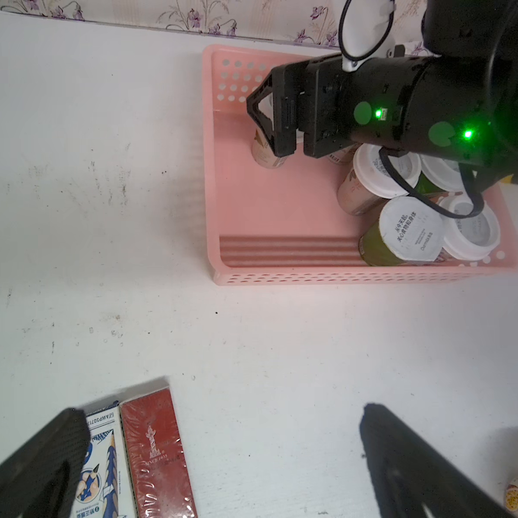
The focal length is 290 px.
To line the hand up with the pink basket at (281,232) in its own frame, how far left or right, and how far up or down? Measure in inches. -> To line the gripper up with the pink basket at (281,232) in its own frame, it should move 2.7 inches to the right and 2.0 inches down.
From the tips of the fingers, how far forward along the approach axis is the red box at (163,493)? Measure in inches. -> Around 2.9 inches forward.
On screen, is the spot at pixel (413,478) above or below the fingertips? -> In the image, the spot at pixel (413,478) is below the fingertips.
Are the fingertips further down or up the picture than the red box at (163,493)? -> In the picture, the fingertips appear further up.
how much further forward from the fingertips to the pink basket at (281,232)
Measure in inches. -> 10.7 inches forward.
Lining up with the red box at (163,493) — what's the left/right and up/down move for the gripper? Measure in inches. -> That's 2.1 inches to the left and 7.7 inches down.
